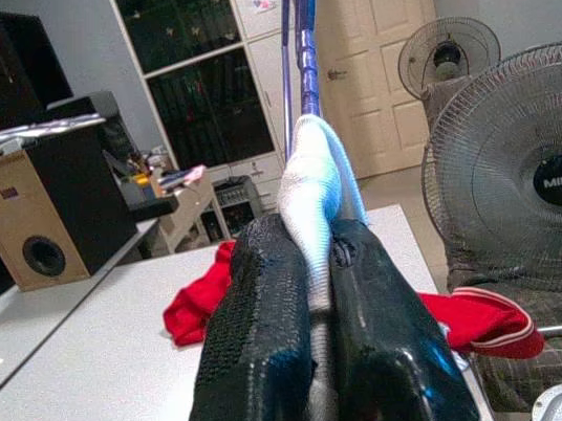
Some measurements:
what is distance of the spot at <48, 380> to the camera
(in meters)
0.664 meters.
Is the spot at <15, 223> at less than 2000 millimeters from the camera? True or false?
true
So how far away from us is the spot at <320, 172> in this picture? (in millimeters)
It's about 79 millimeters away.
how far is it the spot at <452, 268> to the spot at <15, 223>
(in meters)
~1.052 meters
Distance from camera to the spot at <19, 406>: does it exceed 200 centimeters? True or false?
false
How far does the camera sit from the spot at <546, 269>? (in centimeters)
The depth is 89.1 centimeters.
